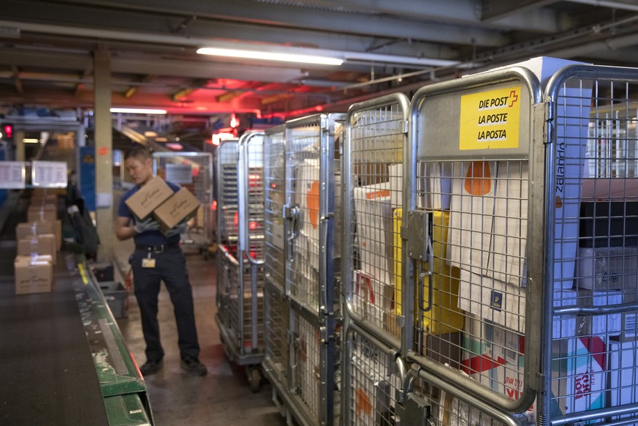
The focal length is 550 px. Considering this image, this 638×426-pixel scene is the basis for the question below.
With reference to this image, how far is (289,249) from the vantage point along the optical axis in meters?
3.49

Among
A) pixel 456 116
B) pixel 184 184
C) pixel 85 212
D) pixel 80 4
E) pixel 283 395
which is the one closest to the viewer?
pixel 456 116

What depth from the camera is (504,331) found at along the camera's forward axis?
1.69m

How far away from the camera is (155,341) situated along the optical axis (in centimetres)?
477

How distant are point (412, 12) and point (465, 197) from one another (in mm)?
4160

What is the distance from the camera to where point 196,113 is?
52.5 ft

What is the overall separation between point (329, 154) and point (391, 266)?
32.1 inches

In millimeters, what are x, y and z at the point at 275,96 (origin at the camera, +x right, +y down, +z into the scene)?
(-1048, -2769, 13203)

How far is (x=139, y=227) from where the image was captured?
4.55 metres

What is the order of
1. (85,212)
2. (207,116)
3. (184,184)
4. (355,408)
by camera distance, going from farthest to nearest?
(207,116)
(184,184)
(85,212)
(355,408)

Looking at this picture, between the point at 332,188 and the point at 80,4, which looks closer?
the point at 332,188

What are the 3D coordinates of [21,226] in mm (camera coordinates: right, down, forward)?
(-3111, 141, 5777)

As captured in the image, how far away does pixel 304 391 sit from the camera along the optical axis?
134 inches

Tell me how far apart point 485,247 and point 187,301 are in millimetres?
3505

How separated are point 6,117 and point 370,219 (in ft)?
46.3

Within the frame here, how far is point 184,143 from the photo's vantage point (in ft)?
65.6

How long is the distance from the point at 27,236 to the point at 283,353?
339cm

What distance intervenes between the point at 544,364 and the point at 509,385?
25 centimetres

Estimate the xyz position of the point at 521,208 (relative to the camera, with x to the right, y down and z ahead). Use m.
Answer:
(0.57, -0.01, 1.56)

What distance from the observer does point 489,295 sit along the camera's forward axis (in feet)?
5.54

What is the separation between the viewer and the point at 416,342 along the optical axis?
205cm

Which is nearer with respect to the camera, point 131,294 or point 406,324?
point 406,324

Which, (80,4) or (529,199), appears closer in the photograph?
(529,199)
